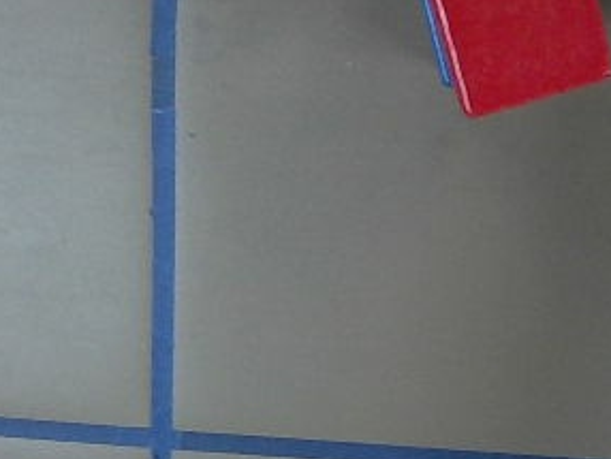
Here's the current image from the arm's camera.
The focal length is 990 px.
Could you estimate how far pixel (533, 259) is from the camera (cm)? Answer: Pixel (533, 259) sits 42.9 cm from the camera.
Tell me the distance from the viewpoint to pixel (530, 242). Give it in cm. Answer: In camera coordinates, pixel (530, 242) has a depth of 42.6 cm.
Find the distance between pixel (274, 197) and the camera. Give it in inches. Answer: In this image, the depth of pixel (274, 197) is roughly 16.9 in.
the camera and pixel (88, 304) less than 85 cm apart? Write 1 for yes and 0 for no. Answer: 1
